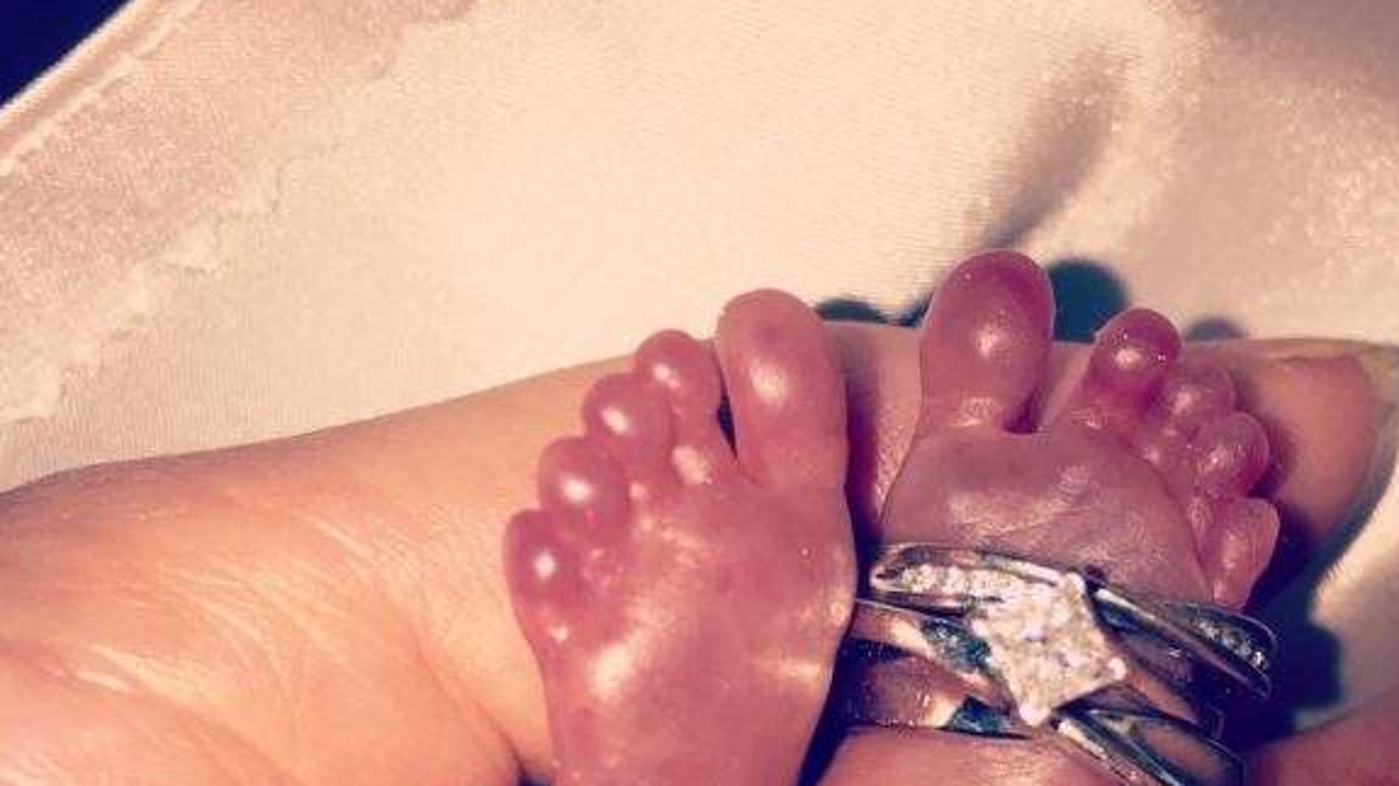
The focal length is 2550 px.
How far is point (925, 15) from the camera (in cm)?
15.1
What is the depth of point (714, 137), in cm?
15.7
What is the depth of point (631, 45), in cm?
15.3
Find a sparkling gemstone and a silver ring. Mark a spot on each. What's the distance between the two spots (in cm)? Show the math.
Sparkling gemstone: at (1042, 643), depth ≈ 12.2 cm
Silver ring: at (1059, 675), depth ≈ 12.2 cm
Offset in the image plane ≈ 0.2 cm
Depth offset = 12.2 − 12.2 = 0.0 cm
Straight-line distance = √(offset in the image plane² + depth offset²) = √(0.2² + 0.0²) = 0.2 cm
